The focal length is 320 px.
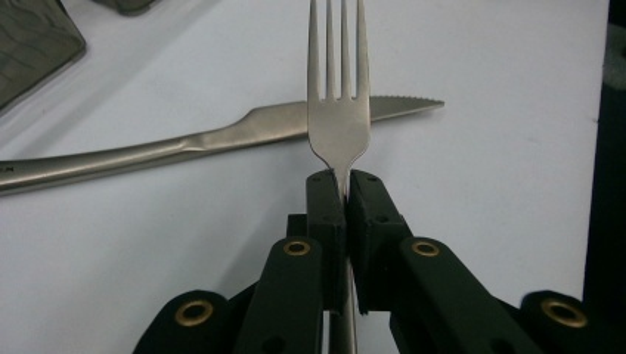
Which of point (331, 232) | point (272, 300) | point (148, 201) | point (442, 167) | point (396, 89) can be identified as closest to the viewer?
point (272, 300)

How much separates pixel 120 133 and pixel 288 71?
0.296 feet

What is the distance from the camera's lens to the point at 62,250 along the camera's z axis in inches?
4.79

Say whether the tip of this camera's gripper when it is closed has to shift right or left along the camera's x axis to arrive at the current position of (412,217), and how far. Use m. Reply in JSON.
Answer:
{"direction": "right", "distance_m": 0.034}

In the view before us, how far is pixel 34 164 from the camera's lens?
0.435 ft

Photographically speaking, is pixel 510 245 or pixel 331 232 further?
pixel 510 245

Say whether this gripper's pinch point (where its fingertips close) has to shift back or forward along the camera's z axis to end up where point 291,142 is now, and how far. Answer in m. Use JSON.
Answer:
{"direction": "forward", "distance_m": 0.039}

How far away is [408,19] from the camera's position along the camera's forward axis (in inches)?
8.22

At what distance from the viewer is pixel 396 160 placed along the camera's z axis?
6.07 inches

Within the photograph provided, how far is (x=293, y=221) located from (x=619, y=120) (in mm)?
208

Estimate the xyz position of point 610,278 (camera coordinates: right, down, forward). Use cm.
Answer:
(12.6, 4.3, 13.5)

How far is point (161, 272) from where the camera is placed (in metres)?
0.12

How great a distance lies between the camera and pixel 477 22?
0.700ft

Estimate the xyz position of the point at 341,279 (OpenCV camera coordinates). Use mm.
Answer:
(7, 25, 79)

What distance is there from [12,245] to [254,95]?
0.12 metres

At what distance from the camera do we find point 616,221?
149mm

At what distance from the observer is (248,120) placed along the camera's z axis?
15.3 cm

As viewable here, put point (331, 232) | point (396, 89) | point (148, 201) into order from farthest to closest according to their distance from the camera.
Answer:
point (396, 89), point (148, 201), point (331, 232)

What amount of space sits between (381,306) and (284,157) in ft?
0.29

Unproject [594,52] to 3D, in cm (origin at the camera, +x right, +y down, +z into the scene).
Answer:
(18.3, -8.1, 20.8)

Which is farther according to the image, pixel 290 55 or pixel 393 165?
pixel 290 55

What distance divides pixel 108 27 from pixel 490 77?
22.5 centimetres

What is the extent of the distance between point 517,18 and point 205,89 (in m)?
0.21

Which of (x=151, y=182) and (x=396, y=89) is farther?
(x=396, y=89)

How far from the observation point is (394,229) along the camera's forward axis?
0.247 ft

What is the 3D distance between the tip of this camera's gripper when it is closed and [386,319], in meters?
0.04

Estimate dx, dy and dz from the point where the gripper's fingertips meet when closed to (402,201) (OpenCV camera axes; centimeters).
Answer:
(3.0, 0.3, 3.0)
